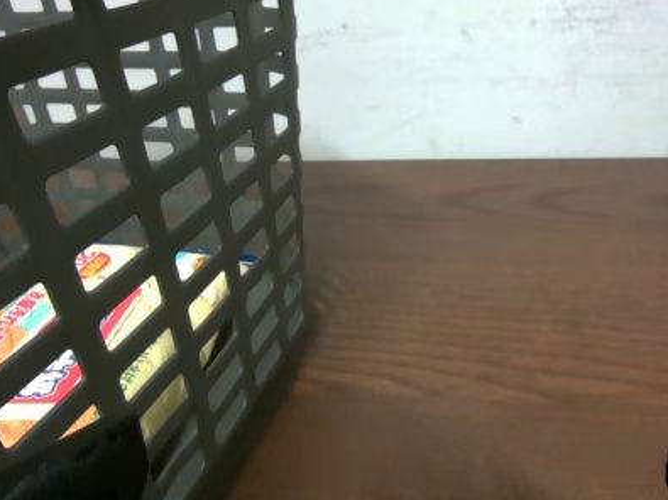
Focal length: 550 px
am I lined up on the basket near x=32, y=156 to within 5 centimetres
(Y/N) N
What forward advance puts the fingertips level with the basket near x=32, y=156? 48 millimetres
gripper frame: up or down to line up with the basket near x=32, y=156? up
